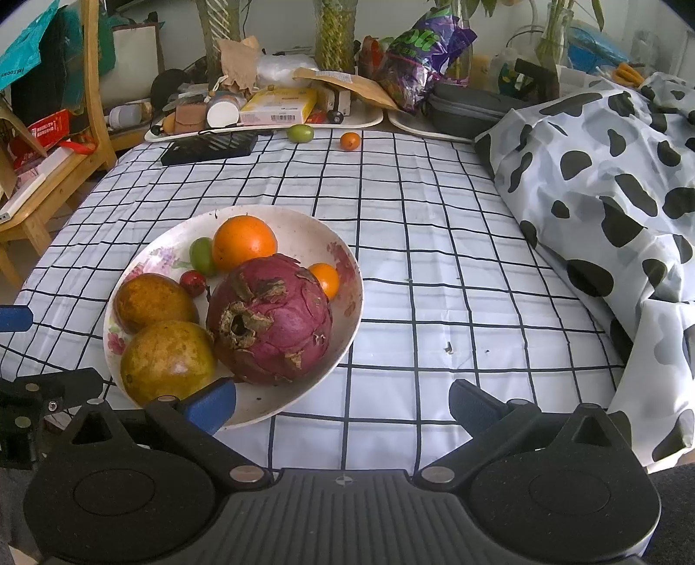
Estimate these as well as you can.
1. What's the camera depth reading for the red dragon fruit at pixel (271, 321)? Report lengths in m. Just the number.
0.158
2. What is the depth value of the white floral plate at pixel (348, 278)? Report lengths in m. Just the number.
0.240
3. Which is nearer in depth, the small green fruit at pixel (202, 255) or the small orange fruit at pixel (350, 141)?
small green fruit
4. From the camera, how far is the cow-print cloth at pixel (608, 173)? Report lengths in m. Just the number.
0.282
5. Tell me the distance from the viewpoint to the loose green fruit at pixel (300, 132). Report lengths in m. Just the number.
0.416
6. Not the pixel distance, the real one: how far is the small green fruit at pixel (202, 255) from the loose green fruit at pixel (300, 132)? Report lengths in m. Just the number.
0.267
7. How far is the red dragon fruit at pixel (271, 321) to the cow-print cloth at pixel (608, 173)? Report lengths in m. Just the number.
0.422
